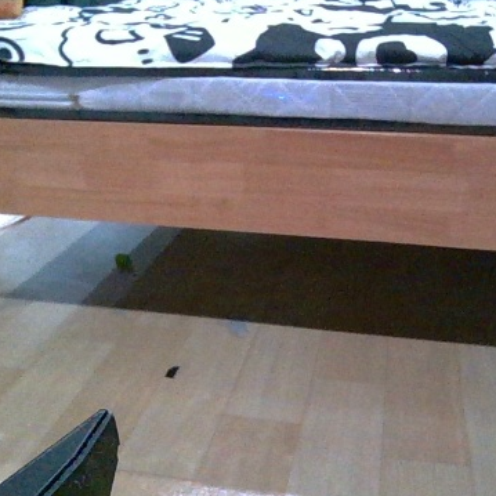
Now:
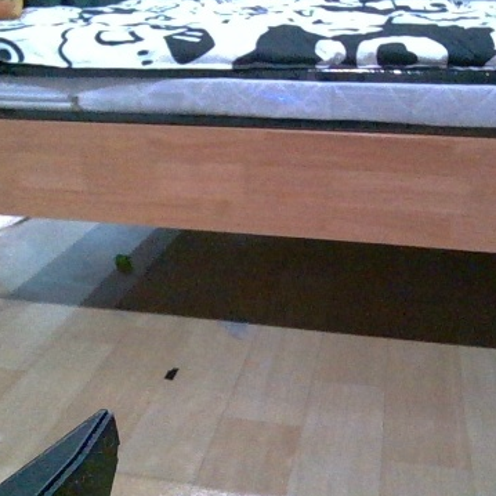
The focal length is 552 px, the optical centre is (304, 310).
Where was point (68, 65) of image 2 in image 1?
[68, 64]
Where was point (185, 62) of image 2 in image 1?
[186, 61]
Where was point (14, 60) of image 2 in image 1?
[15, 59]
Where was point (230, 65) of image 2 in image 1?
[230, 64]
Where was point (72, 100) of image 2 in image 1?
[73, 99]
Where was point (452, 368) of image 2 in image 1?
[452, 366]
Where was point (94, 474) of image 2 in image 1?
on the gripper
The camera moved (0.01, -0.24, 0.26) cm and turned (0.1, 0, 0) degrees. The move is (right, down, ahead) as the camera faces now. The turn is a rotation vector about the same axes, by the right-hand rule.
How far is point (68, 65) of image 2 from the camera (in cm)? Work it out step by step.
Match in image 1: (68, 64)
Lens distortion: small
With the camera's turn undone = (68, 64) rotated by (-0.1, 0, 0) degrees = (68, 65)
Shift in x = 68 - 68 = 0 px, too small to triangulate
Depth ~ 85.8 cm
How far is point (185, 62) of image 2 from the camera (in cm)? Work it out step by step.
Match in image 1: (186, 61)
Lens distortion: small
With the camera's turn undone = (186, 61) rotated by (-0.1, 0, 0) degrees = (186, 62)
Shift in x = 186 - 185 = 1 px, too small to triangulate
Depth ~ 83.0 cm
